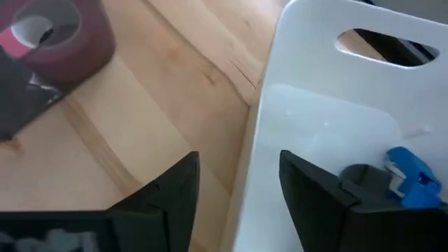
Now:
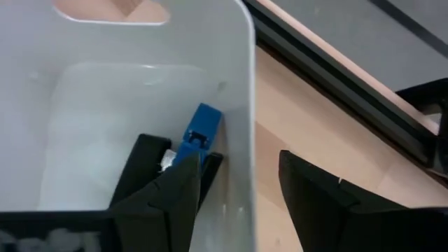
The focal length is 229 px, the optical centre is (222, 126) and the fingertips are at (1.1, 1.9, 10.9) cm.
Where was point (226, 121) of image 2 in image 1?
[432, 169]
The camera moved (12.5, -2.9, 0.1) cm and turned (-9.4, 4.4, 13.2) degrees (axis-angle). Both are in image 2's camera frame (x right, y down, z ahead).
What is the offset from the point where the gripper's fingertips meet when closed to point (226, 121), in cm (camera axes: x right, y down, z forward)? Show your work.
Same point in image 1: (432, 169)
Lens distortion: small
With the camera's turn undone = (432, 169) rotated by (9.4, -4.4, -13.2) degrees = (402, 86)
Disparity in x = 402 − 226 = 176 px
Pixels from centre = 402 − 222 = 180 px
Depth = (focal length × move right − pixels from centre × move ahead) ÷ disparity = (229 × 12.5 − 180 × 0.1) ÷ 176 = (2862.5 − 18) ÷ 176 = 2844.5 ÷ 176 = 16.2 cm
Right of the camera = (x − centre x) × depth ÷ focal length = (226 − 222) × 16.2 ÷ 229 = 0.3 cm
Down from the camera = (y − centre y) × depth ÷ focal length = (121 − 126) × 16.2 ÷ 229 = -0.4 cm
From the fingertips = (right, down, depth) − fingertips = (0.3, -0.4, 16.2) − (1.1, 1.9, 10.9) = (-0.8, -2.3, 5.3) cm
Would the fingertips close on that exact spot? no
